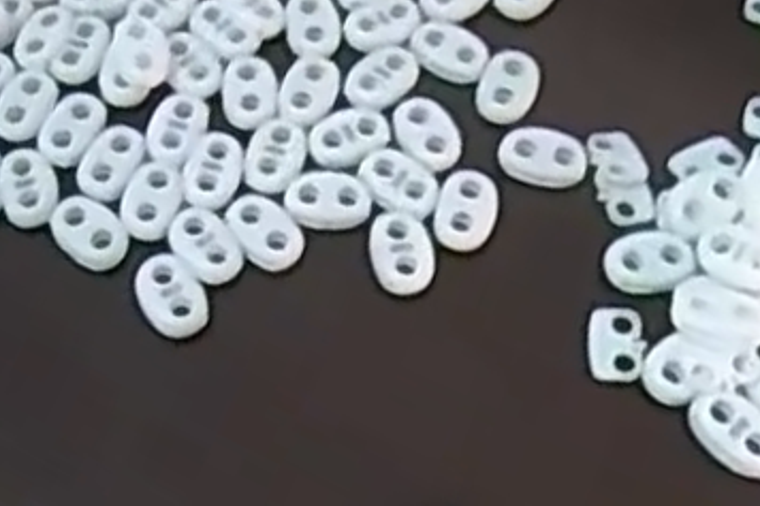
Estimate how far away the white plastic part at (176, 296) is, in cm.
33.4
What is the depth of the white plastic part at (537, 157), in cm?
35.2
